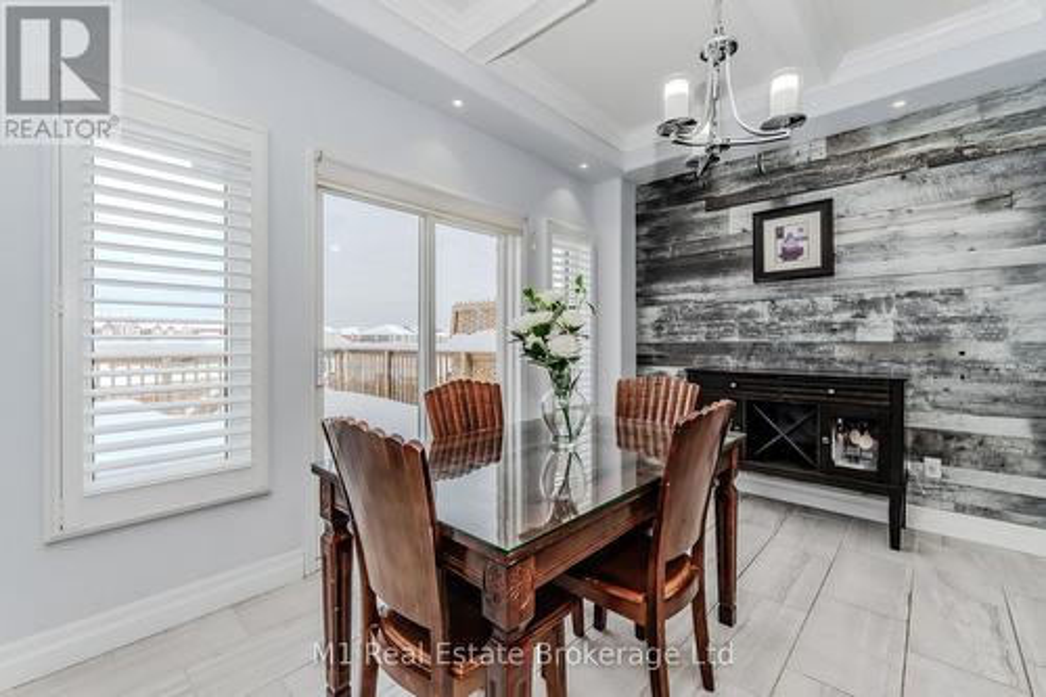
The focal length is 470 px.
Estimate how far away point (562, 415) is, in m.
2.025
